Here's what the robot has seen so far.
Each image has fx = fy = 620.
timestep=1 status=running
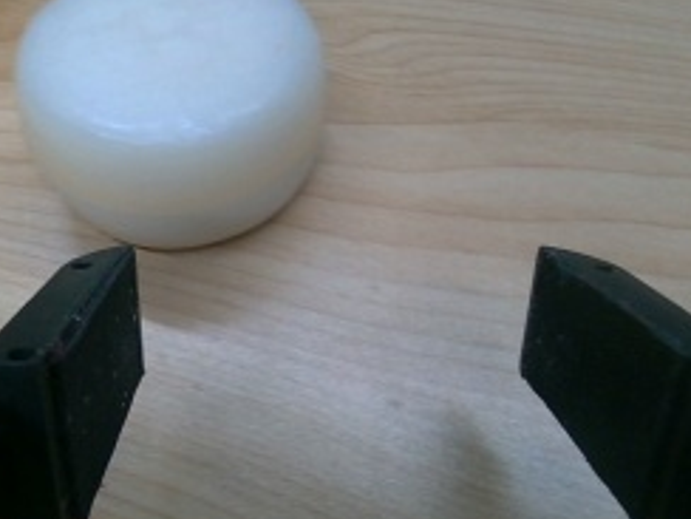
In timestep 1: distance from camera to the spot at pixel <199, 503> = 11 cm
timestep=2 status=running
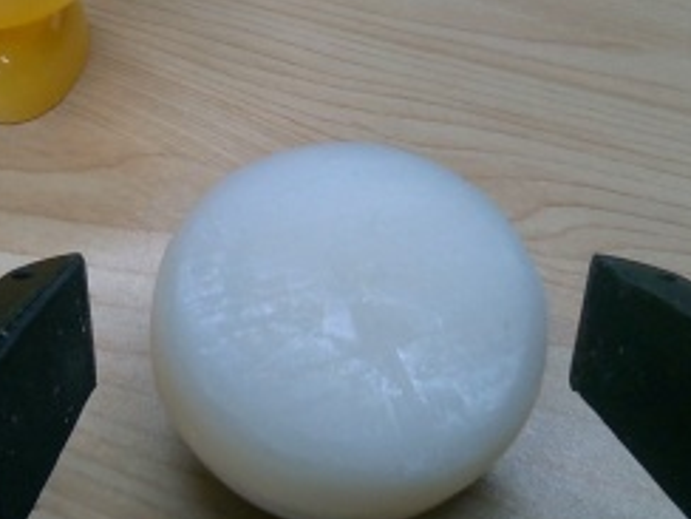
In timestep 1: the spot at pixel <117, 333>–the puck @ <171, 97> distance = 5 cm
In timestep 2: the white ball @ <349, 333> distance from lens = 9 cm
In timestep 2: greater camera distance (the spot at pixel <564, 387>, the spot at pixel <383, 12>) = the spot at pixel <383, 12>
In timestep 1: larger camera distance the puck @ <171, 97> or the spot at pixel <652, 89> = the spot at pixel <652, 89>
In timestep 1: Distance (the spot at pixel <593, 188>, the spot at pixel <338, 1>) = 10 cm
